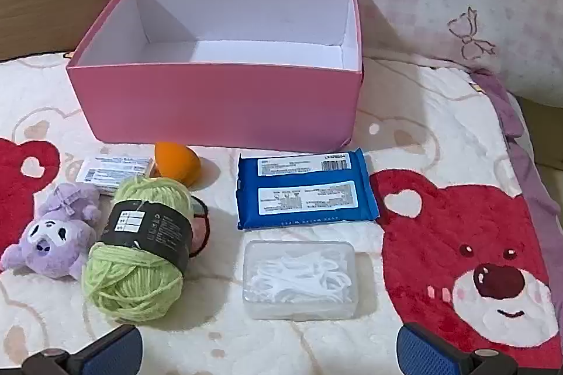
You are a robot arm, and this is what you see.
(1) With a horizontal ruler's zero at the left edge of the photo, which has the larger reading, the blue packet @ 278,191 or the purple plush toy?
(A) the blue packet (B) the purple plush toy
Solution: A
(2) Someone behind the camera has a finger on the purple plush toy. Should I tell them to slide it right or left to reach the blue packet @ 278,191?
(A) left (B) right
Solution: B
